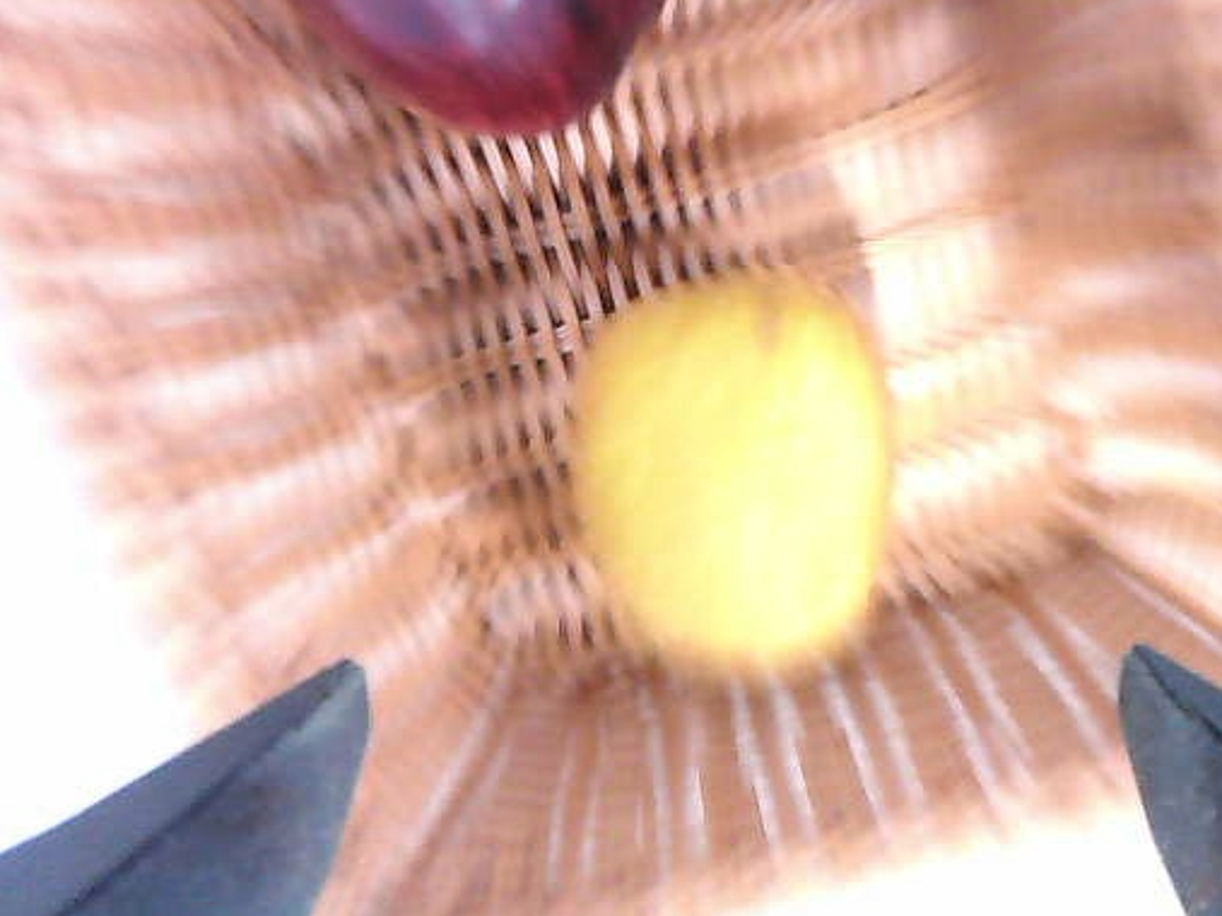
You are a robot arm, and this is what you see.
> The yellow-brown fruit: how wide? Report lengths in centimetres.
approximately 5.6 cm
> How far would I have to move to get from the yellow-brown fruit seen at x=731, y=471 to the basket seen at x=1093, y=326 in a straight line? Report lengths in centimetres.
approximately 7.4 cm
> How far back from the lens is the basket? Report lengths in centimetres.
approximately 20.0 cm
